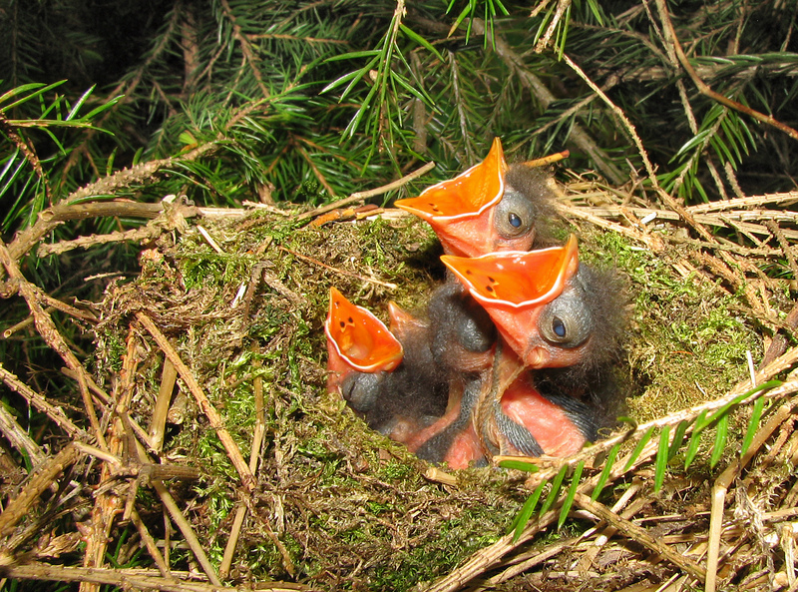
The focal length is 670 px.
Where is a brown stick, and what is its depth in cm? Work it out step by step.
Location: (201, 402)
Edges: (140, 310), (253, 488)
Size in the image = √((253 - 140)² + (488 - 310)²) = 211 px
True size ≈ 5.5 cm
Depth = focal length × true size / size in the image = 670 × 5.5 / 211 = 17.5 cm
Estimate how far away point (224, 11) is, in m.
0.23
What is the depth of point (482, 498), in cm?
17.7
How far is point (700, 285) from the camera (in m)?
0.22
